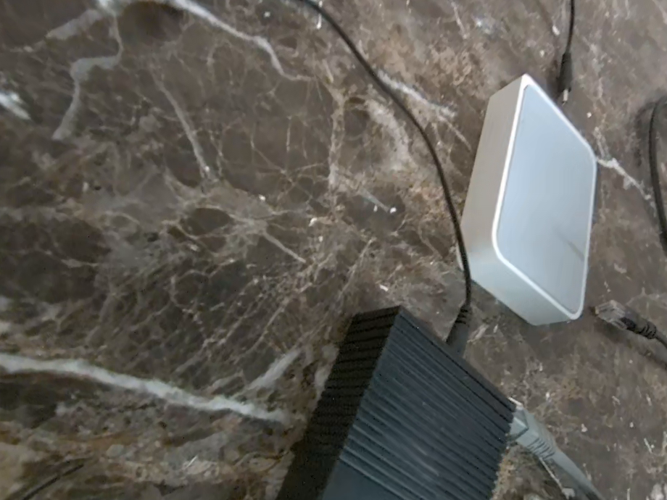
To reach the horizontal middle of the picture, the marble at <58, 201> must slide right.
With the white box at <527, 216> as the reference, the marble at <58, 201> lies to the left in the picture.
Pushing the white box at <527, 216> to the marble at <58, 201> moves it, in depth from the camera, closer
